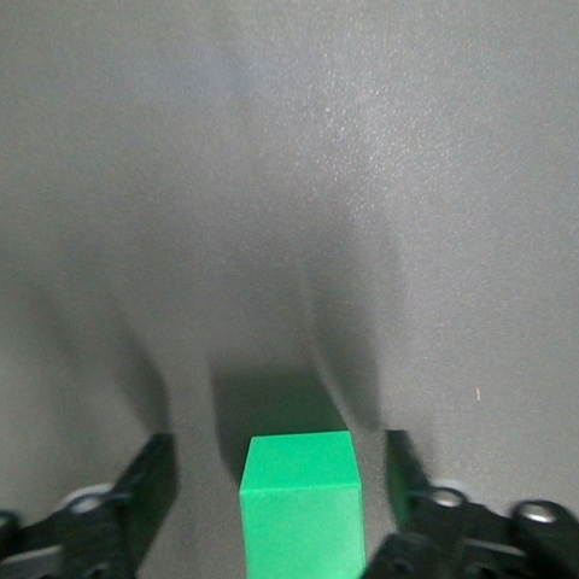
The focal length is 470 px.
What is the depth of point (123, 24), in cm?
14.2
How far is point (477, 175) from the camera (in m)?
0.152
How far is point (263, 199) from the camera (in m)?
0.151
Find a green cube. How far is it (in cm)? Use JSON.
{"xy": [298, 498], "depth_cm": 12.7}
